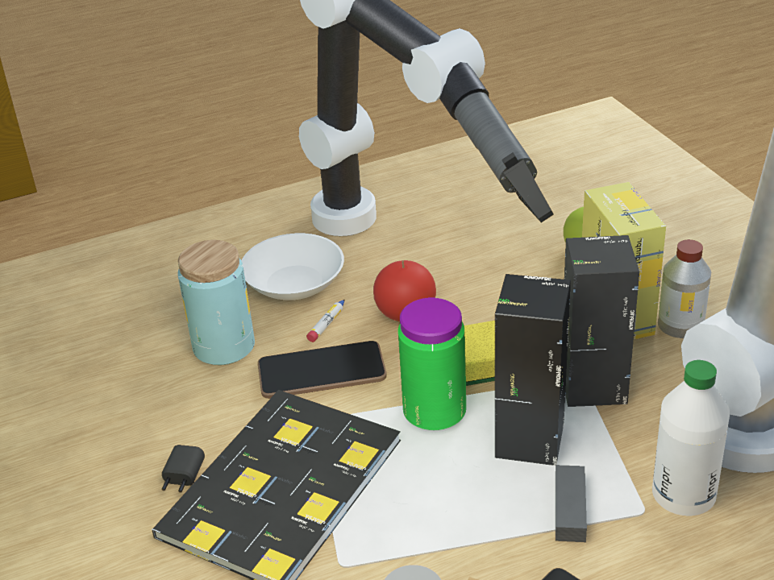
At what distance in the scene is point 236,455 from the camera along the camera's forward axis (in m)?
1.303

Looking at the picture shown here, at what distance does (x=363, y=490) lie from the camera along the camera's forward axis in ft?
4.161

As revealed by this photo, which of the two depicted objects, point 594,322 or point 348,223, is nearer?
point 594,322

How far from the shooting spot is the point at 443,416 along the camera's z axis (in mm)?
1319

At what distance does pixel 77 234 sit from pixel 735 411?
7.653ft

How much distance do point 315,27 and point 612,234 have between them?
3.012 m

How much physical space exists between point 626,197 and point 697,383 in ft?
1.119

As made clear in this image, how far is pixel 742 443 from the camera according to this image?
124.9cm

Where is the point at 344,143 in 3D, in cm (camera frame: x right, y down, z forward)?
(-5.7, -19.8, 158.8)

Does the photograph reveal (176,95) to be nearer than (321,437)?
No

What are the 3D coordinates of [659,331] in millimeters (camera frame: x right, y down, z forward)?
(339, 52, 1461)

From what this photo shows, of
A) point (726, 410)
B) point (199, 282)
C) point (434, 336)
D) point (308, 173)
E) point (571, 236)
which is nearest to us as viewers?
point (726, 410)

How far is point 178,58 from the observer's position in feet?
13.332

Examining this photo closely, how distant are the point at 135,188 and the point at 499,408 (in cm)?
232.6

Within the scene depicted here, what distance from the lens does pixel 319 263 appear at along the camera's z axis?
63.12 inches

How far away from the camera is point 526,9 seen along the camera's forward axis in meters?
4.232

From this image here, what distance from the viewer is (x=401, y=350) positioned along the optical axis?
1.287m
